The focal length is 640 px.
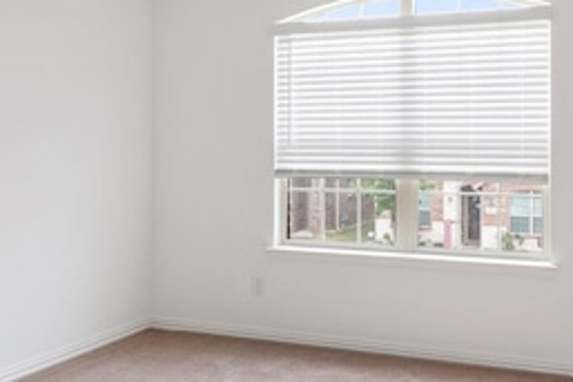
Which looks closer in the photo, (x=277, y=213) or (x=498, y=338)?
(x=498, y=338)

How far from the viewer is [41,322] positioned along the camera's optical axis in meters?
4.26

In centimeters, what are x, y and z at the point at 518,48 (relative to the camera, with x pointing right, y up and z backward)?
(137, 84, -358)

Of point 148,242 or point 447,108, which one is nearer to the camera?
point 447,108

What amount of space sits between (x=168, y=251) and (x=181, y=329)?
55 cm

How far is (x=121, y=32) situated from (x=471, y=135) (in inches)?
97.4

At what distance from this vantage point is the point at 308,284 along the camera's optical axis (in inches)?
172

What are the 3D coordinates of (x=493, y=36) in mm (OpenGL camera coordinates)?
(1245, 923, -3654)

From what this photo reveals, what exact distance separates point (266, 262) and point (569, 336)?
202 centimetres

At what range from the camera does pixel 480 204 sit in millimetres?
3862

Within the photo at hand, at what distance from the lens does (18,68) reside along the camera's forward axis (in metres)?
4.01

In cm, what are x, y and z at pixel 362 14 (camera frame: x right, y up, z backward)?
(51, 117, -418)

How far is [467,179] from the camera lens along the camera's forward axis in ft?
12.5

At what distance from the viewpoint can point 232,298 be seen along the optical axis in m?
4.66

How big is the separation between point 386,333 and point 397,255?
19.5 inches

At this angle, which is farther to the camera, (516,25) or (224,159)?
(224,159)

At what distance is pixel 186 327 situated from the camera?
4.87m

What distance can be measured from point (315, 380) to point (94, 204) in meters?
1.87

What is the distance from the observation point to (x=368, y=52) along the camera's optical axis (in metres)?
4.11

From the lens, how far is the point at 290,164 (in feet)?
14.6

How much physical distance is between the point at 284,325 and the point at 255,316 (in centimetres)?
23
